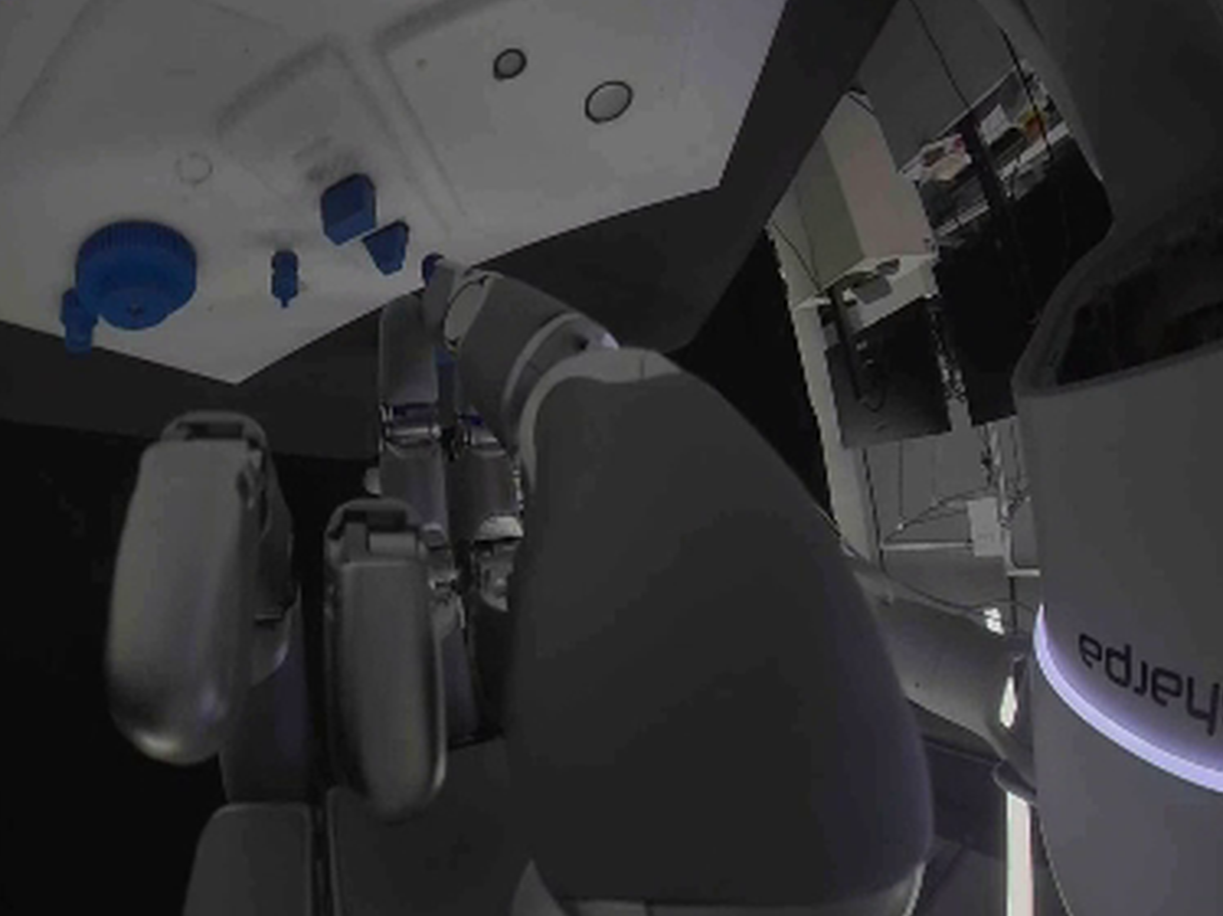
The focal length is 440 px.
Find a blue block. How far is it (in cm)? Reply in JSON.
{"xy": [351, 201], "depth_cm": 16.0}
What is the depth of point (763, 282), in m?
1.38
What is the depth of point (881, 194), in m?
1.15
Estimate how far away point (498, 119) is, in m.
0.16
